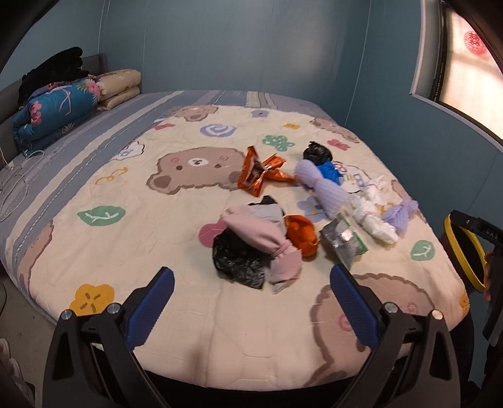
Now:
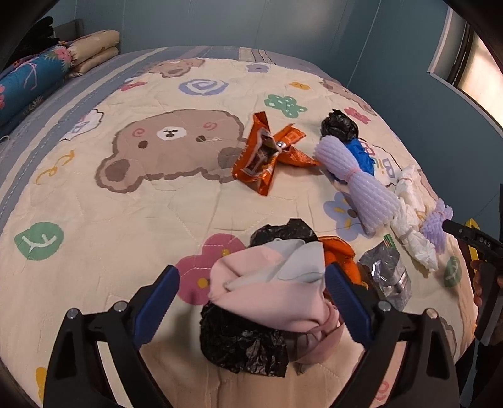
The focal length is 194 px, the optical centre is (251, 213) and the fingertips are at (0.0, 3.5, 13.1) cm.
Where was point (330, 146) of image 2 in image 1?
[303, 166]
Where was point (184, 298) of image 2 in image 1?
[205, 244]
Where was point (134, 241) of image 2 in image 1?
[175, 217]
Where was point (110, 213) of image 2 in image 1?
[159, 203]
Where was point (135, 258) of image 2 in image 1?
[176, 225]
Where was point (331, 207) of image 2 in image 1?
[303, 204]
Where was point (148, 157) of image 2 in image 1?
[183, 175]
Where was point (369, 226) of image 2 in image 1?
[330, 213]
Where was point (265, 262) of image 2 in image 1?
[247, 210]
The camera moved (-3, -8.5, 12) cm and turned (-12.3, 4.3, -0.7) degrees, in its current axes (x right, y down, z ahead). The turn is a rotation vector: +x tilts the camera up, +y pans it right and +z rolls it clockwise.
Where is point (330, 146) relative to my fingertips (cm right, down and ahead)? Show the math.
Same point in image 1: (303, 166)
Lens distortion: too large to triangulate
Estimated depth ≈ 24.6 cm
Right of the camera ≈ 11.3 cm
Down from the camera ≈ -9.6 cm
From the fingertips = (right, down, depth) - fingertips = (11.3, -9.6, 24.6) - (0.0, 3.5, 13.1) = (11.3, -13.1, 11.5) cm
Between the fingers? no
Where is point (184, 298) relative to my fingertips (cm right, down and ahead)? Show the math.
Same point in image 1: (205, 244)
Lens distortion: too large to triangulate
Estimated depth ≈ 14.2 cm
Right of the camera ≈ -5.5 cm
Down from the camera ≈ 7.0 cm
From the fingertips = (right, down, depth) - fingertips = (-5.5, 7.0, 14.2) - (0.0, 3.5, 13.1) = (-5.5, 3.5, 1.1) cm
Between the fingers? no
